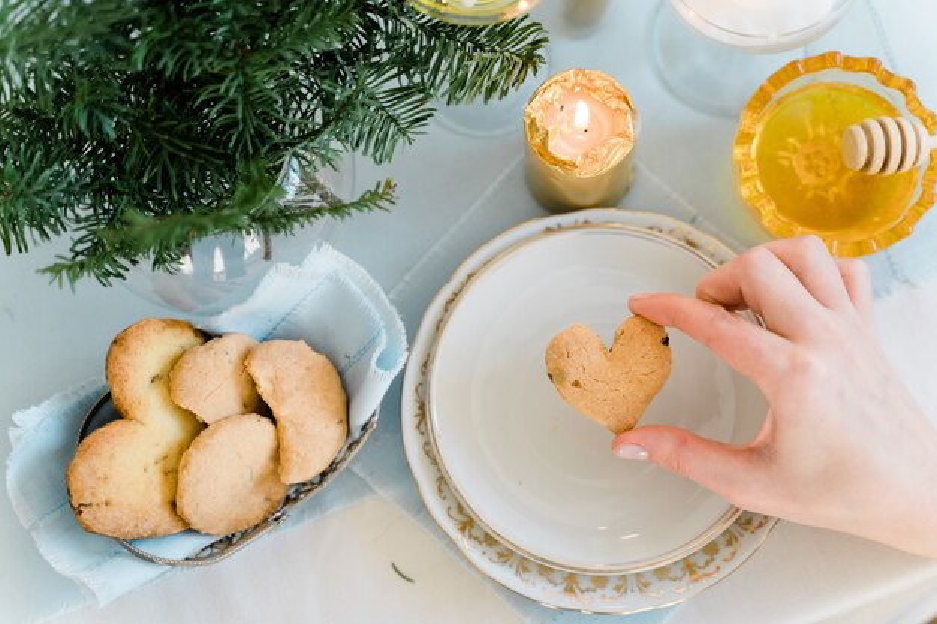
**Distance between the shortbread cookie at column 136, row 440 and the gold candle holder at column 580, row 141 please
Measure in millimetres. Digits only.**
259

**If you stretched a string from the glass vase at column 244, row 253 straight to pixel column 755, row 282, how long would it be (millimetres)? Digits only.**
253

**need distance pixel column 508, row 181 to pixel column 355, row 525
Measure in millimetres. Digits only.**
204

**how far away is the glass vase from the camera in this shot
Measure in millimetres. Digits only.**
720

